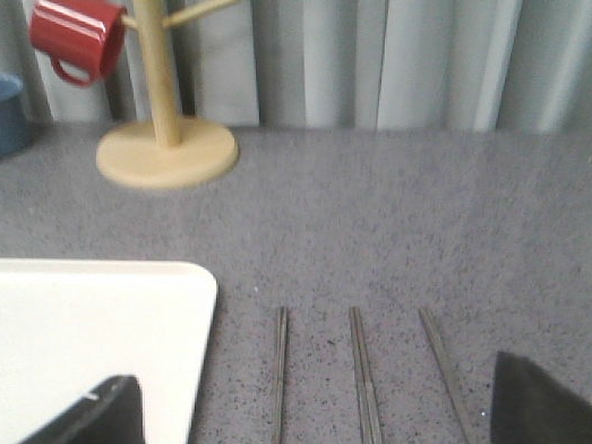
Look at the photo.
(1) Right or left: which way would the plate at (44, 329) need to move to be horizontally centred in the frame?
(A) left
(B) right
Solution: (B) right
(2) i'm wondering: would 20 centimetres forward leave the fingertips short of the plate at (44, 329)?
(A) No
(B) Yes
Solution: (B) Yes
